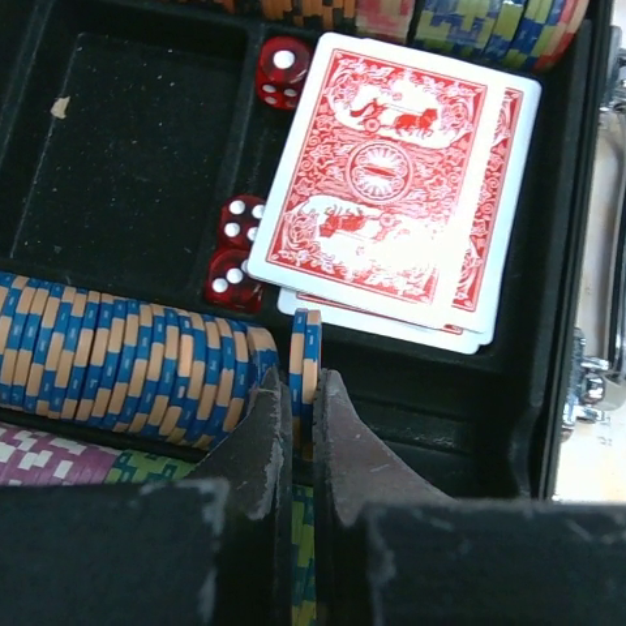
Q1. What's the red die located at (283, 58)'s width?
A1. 16 millimetres.

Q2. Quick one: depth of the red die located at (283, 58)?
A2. 187 millimetres.

